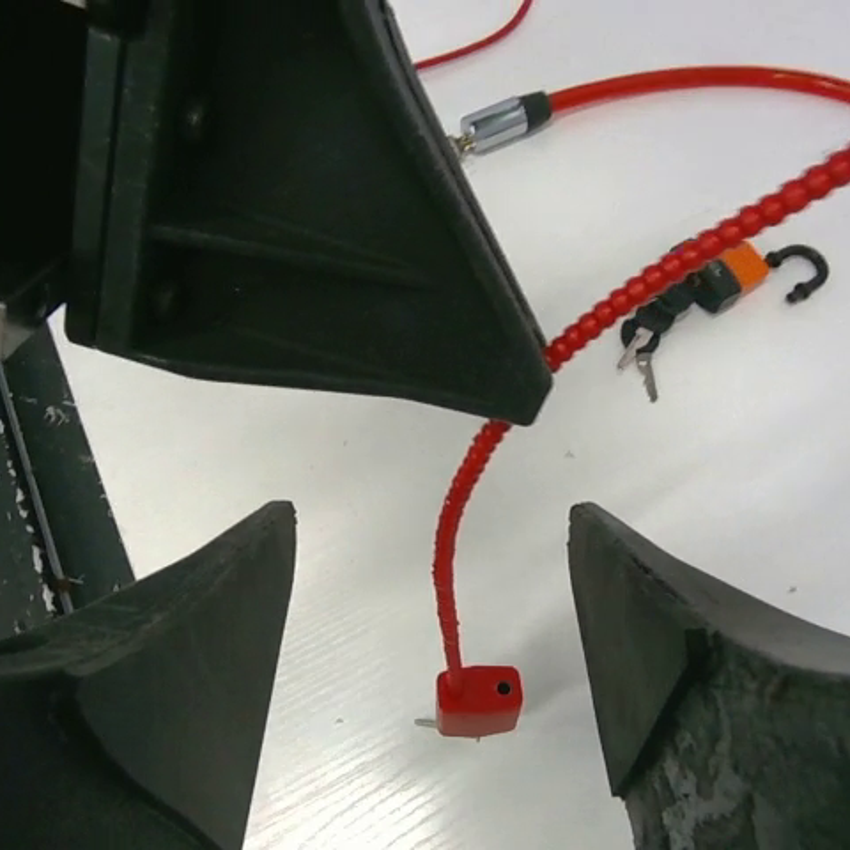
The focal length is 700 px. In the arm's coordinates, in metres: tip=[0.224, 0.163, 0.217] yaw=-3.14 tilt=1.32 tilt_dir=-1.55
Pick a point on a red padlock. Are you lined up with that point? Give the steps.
Red padlock: pixel (477, 700)
Where the gripper would land, going straight down: (466, 658)
Offset right in the picture ≈ 0.006 m
Offset up in the picture ≈ -0.026 m
Picture right, in the arm's axes = (cos(yaw), sin(yaw)) = (cos(-3.14), sin(-3.14)) = (-1.000, -0.002)
Picture up, in the arm's axes = (-sin(yaw), cos(yaw)) = (0.002, -1.000)
Move = offset right · picture right + offset up · picture up = 0.006 · (-1.000, -0.002) + (-0.026) · (0.002, -1.000) = (-0.006, 0.026) m
Target = tip + move = (0.224, 0.163) + (-0.006, 0.026) = (0.218, 0.189) m
Length of the move = √((-0.006)² + 0.026²) = 0.027 m
Lined up (within 0.02 m)? 0.027 ≥ 0.02, so no
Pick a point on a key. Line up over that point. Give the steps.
Key: pixel (643, 358)
Where the gripper would land, going straight down: (466, 658)
Offset right in the picture ≈ 0.104 m
Offset up in the picture ≈ 0.164 m
Picture right, in the arm's axes = (cos(yaw), sin(yaw)) = (cos(-3.14), sin(-3.14)) = (-1.000, -0.002)
Picture up, in the arm's axes = (-sin(yaw), cos(yaw)) = (0.002, -1.000)
Move = offset right · picture right + offset up · picture up = 0.104 · (-1.000, -0.002) + 0.164 · (0.002, -1.000) = (-0.104, -0.164) m
Target = tip + move = (0.224, 0.163) + (-0.104, -0.164) = (0.120, -0.001) m
Length of the move = √((-0.104)² + (-0.164)²) = 0.194 m
Lined up before the move (within 0.02 m)? 0.194 ≥ 0.02, so no
